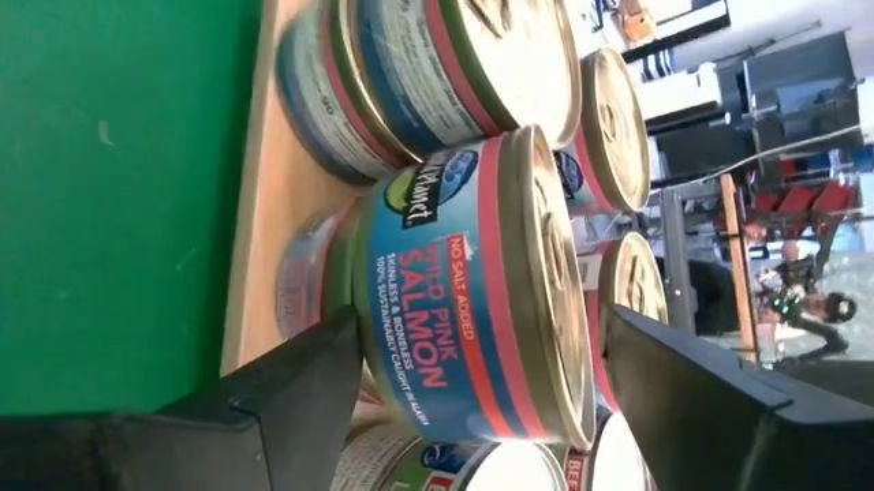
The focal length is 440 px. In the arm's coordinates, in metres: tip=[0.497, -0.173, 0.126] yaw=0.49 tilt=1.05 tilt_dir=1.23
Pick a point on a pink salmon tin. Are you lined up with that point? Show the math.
Pink salmon tin: at (470, 285)
Spot straight below the gripper: (486, 321)
Offset right in the image ≈ -0.018 m
Offset up in the image ≈ 0.005 m
Image right, in the arm's axes = (cos(yaw), sin(yaw)) = (cos(0.49), sin(0.49)) = (0.882, 0.471)
Image up, in the arm's axes = (-sin(yaw), cos(yaw)) = (-0.471, 0.882)
Move = offset right × image right + offset up × image up = -0.018 × (0.882, 0.471) + 0.005 × (-0.471, 0.882) = (-0.018, -0.004) m
Goal = tip + move = (0.497, -0.173) + (-0.018, -0.004) = (0.479, -0.177) m
Distance to move = √((-0.018)² + (-0.004)²) = 0.018 m
Lined up (within 0.02 m)? 0.018 < 0.02, so yes
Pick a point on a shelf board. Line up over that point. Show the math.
Shelf board: at (253, 233)
Spot straight below the gripper: (486, 321)
Offset right in the image ≈ -0.020 m
Offset up in the image ≈ 0.031 m
Image right, in the arm's axes = (cos(yaw), sin(yaw)) = (cos(0.49), sin(0.49)) = (0.882, 0.471)
Image up, in the arm's axes = (-sin(yaw), cos(yaw)) = (-0.471, 0.882)
Move = offset right × image right + offset up × image up = -0.020 × (0.882, 0.471) + 0.031 × (-0.471, 0.882) = (-0.032, 0.018) m
Goal = tip + move = (0.497, -0.173) + (-0.032, 0.018) = (0.465, -0.155) m
Distance to move = √((-0.032)² + 0.018²) = 0.037 m
Already lined up (within 0.02 m)? 0.037 ≥ 0.02, so no
